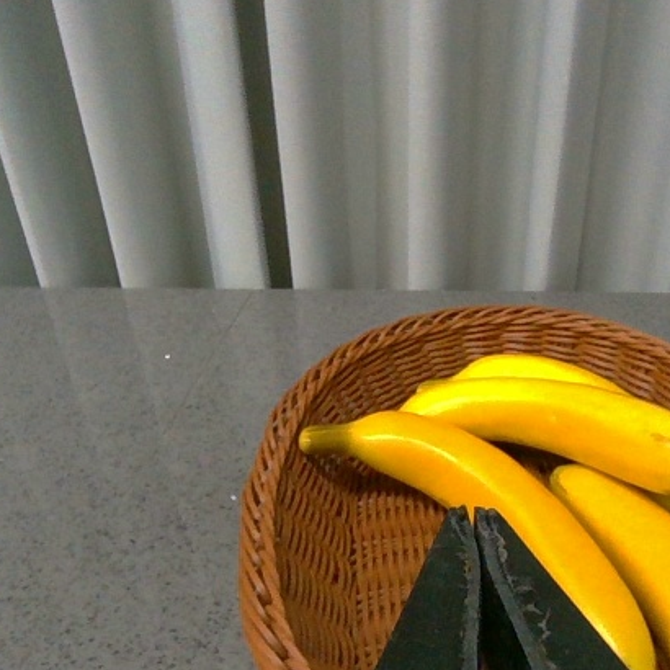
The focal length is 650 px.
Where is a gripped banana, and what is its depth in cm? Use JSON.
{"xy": [626, 435], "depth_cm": 29.8}
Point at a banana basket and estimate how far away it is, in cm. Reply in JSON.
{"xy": [335, 536], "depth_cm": 32.1}
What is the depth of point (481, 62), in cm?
55.5
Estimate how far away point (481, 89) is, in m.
0.57
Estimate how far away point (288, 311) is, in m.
0.59
